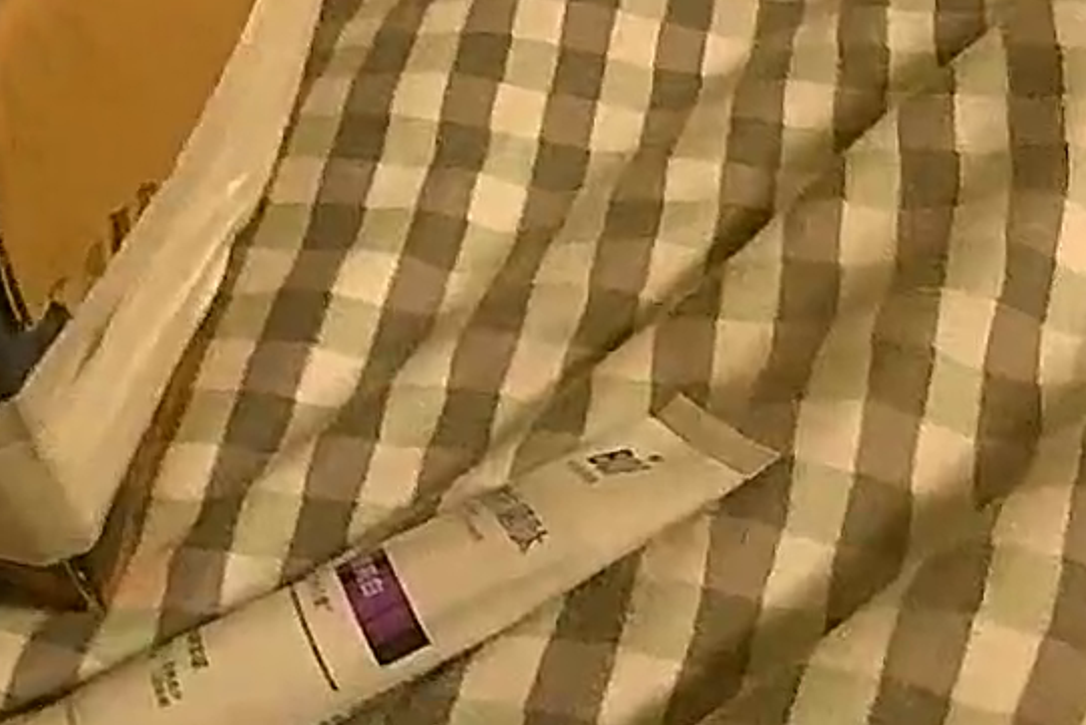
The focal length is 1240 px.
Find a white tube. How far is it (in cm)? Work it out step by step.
Location: (221, 697)
Opposite edges: (347, 557), (408, 682)
Size in the image = √((408 − 347)² + (682 − 557)²) = 139 px
True size ≈ 1.9 cm
Depth = focal length × true size / size in the image = 1240 × 1.9 / 139 = 16.9 cm
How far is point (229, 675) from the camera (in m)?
0.16
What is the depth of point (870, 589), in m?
0.15
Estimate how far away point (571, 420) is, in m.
0.19
